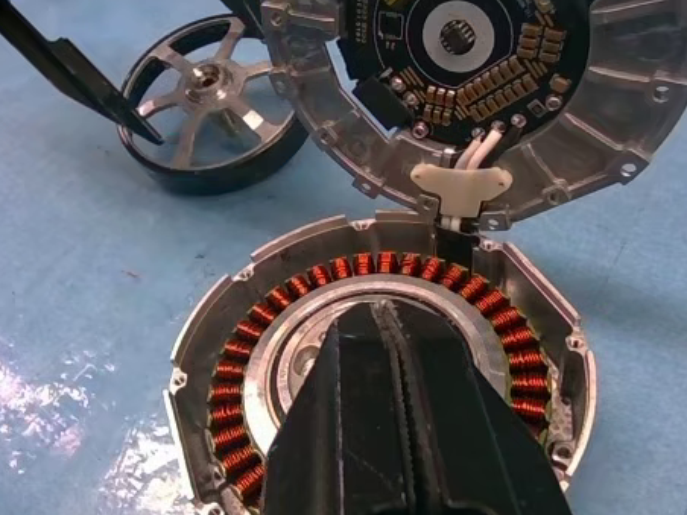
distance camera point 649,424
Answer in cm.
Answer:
Approx. 15.7 cm.
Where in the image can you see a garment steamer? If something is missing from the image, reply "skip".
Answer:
skip
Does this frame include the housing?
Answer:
Yes.
